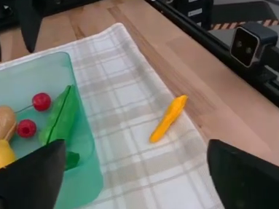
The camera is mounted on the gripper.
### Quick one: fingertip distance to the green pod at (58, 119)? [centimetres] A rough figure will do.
about 17 cm

